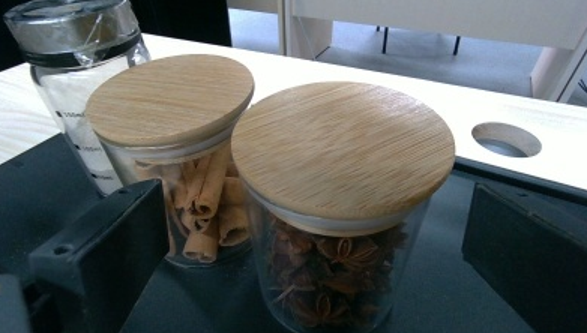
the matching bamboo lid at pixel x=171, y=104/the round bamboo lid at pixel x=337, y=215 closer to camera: The round bamboo lid.
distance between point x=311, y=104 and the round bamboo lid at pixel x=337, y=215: 5.2 cm.
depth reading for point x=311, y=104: 12.1 cm.
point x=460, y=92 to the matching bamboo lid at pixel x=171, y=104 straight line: 31.6 cm.
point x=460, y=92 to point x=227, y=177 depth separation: 20.6 cm.
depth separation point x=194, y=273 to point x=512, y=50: 195.9 cm.
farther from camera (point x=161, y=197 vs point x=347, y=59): Point x=347, y=59.
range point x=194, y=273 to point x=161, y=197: 10.4 cm.
